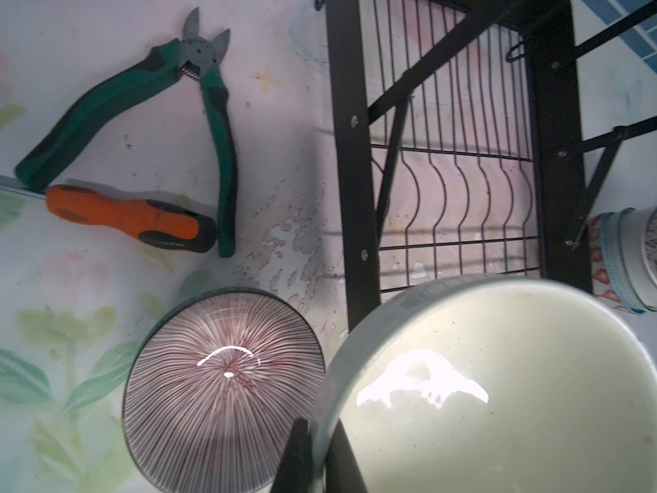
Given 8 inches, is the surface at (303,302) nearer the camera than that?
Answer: no
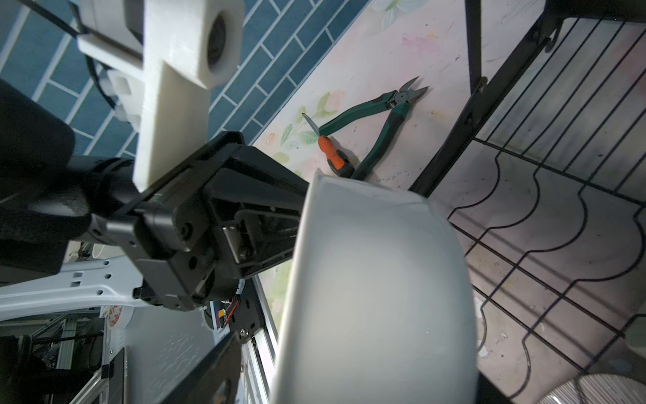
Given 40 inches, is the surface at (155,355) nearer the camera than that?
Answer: yes
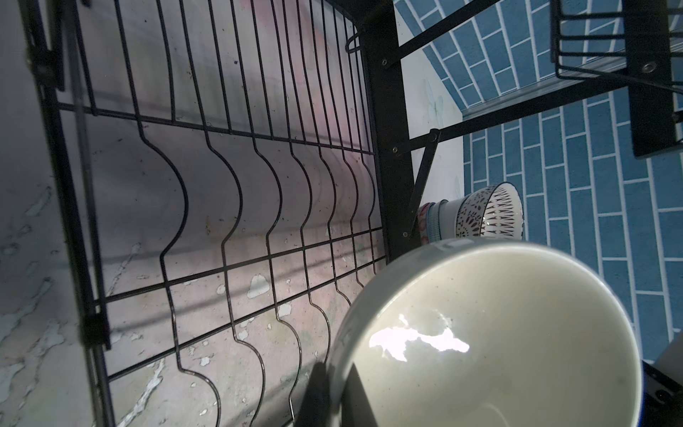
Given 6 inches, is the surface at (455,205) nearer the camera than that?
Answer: no
